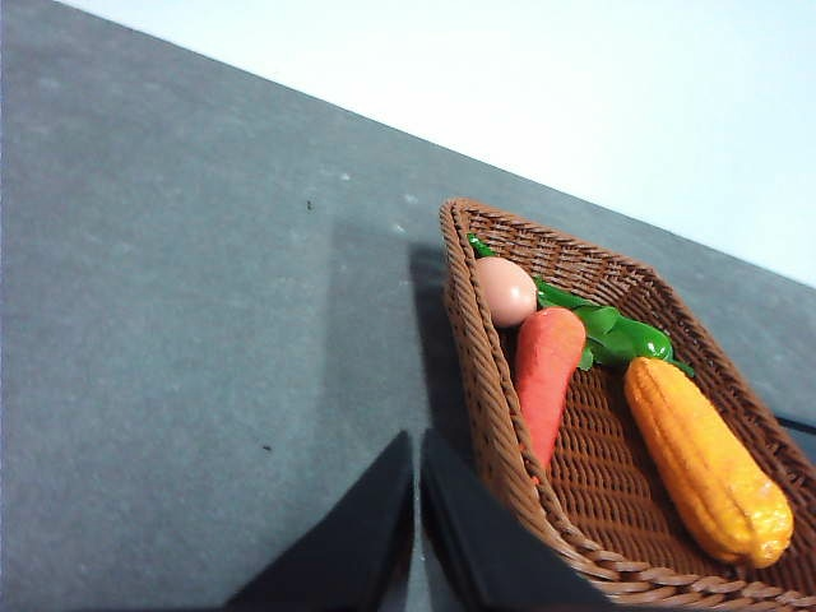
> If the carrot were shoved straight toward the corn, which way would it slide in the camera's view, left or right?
Right
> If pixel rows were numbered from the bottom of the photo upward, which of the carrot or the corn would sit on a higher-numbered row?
The carrot
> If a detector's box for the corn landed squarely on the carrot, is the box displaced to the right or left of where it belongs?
Left
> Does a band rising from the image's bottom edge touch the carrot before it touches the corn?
No
